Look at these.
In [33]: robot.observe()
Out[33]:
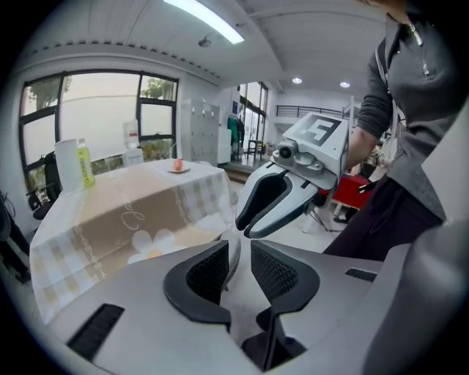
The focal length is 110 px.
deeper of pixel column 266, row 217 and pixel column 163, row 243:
pixel column 163, row 243
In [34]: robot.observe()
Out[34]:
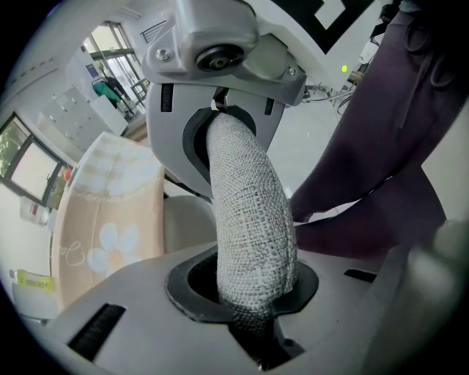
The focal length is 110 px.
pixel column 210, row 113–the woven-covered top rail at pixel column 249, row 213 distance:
2.5 inches
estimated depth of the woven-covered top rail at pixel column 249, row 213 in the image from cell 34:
2.1 inches
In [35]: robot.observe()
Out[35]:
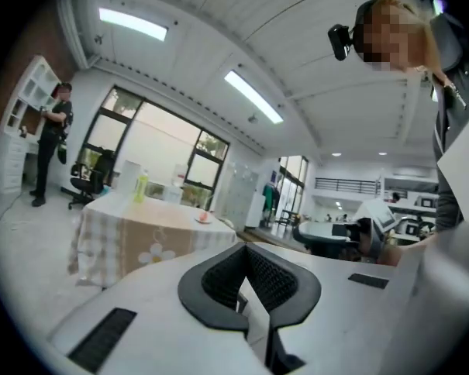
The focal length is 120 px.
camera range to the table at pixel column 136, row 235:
15.6 inches
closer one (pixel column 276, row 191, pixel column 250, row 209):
pixel column 250, row 209
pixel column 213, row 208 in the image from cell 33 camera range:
19.8 inches
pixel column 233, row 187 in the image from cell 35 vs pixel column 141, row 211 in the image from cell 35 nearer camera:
pixel column 141, row 211 in the image from cell 35
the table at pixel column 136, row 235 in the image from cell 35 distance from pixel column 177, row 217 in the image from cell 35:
11.8 inches
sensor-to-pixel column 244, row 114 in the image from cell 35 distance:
99.5 inches
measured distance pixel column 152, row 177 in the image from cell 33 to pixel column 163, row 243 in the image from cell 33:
11.3 inches
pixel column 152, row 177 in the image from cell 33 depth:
16.4 inches
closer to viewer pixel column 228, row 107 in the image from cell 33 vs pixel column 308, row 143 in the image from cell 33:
pixel column 308, row 143 in the image from cell 33
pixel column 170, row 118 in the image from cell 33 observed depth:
91.2 inches
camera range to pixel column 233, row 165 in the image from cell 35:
117.0 inches
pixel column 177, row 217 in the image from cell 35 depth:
27.1 inches
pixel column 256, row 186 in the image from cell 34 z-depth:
2.2 inches
